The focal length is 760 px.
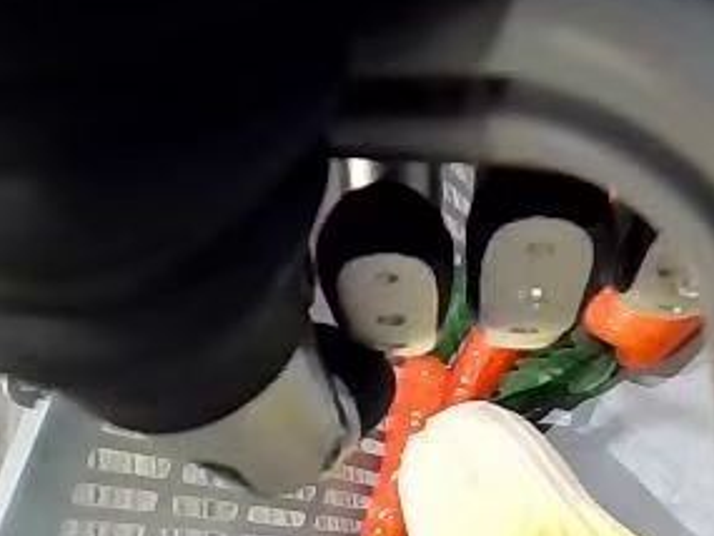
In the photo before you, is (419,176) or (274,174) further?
(419,176)

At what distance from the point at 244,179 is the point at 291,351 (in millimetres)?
31

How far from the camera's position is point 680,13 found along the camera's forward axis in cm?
5.4

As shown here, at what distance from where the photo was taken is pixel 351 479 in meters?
0.389

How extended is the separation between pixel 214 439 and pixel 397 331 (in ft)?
0.111

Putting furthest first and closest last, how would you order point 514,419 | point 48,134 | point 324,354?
1. point 514,419
2. point 324,354
3. point 48,134

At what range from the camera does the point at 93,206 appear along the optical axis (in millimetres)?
53

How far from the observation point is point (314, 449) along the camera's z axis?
0.329 ft

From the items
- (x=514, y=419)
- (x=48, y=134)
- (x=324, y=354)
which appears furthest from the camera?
(x=514, y=419)

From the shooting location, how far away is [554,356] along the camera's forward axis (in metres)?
0.349

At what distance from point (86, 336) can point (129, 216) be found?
1.3 centimetres

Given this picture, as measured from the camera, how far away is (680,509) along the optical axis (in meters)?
0.331

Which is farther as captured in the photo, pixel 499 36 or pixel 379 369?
pixel 379 369

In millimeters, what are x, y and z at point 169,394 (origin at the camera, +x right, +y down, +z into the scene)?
(-18, 12, 73)

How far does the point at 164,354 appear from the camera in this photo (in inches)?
2.61

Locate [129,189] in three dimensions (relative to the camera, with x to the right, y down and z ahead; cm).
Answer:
(-1.6, -0.5, 5.3)

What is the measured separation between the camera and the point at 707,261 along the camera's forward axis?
0.191 ft

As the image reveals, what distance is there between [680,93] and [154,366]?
0.156 feet

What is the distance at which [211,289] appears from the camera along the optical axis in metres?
0.064

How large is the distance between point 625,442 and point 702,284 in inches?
12.50

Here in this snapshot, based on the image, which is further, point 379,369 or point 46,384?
point 379,369

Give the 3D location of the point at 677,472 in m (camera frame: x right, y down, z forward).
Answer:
(0.149, 0.094, 0.337)
